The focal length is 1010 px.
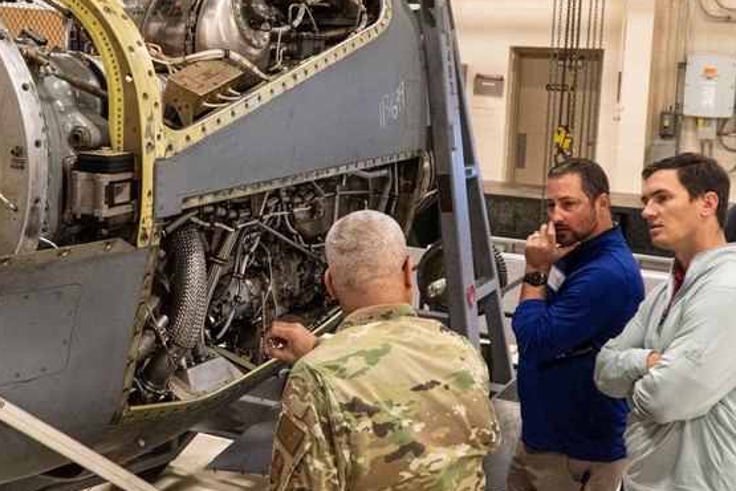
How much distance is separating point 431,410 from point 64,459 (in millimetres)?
1417

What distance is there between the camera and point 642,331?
3.06m

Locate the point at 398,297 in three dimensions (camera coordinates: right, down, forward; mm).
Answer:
(65, 115, 2277)

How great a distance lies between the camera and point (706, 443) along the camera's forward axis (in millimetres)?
2824

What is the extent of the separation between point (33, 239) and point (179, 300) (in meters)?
0.70

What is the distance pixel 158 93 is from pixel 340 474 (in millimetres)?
1368

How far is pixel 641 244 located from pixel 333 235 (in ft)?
16.7

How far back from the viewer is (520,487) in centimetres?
362

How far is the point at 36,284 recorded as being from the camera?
8.77 feet

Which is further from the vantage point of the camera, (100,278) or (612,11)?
(612,11)

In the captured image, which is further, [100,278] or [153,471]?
[153,471]

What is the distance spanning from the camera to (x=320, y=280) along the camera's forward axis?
444 centimetres

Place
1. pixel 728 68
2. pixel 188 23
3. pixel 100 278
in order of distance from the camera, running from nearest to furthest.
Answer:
1. pixel 100 278
2. pixel 188 23
3. pixel 728 68

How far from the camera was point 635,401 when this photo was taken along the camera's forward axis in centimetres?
282

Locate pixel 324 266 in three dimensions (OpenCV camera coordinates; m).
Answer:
(-0.19, 0.09, 4.39)

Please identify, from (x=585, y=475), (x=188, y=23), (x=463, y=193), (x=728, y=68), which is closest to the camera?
(x=585, y=475)

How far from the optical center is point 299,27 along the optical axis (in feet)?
14.9

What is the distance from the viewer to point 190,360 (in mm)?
3490

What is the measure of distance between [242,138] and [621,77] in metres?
6.84

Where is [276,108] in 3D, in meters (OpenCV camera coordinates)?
(-0.32, -0.48, 3.49)

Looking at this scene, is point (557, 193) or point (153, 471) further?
point (153, 471)

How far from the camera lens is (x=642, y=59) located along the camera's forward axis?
9352 millimetres

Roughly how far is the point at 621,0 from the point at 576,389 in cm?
686
